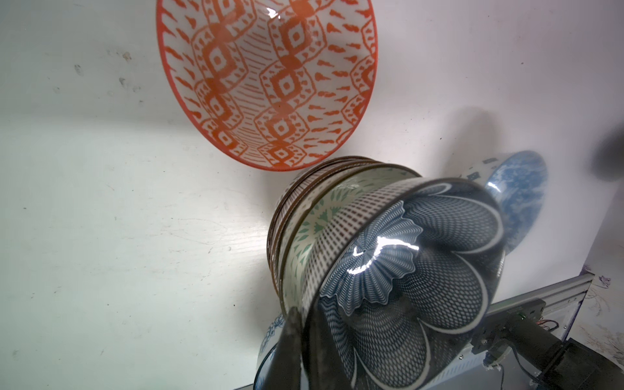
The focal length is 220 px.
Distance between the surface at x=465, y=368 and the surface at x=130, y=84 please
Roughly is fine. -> Approximately 65 cm.
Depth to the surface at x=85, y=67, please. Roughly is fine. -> 13 cm.
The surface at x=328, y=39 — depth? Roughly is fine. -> Maybe 15 cm.
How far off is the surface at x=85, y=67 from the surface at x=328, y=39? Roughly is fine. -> The distance is about 15 cm.
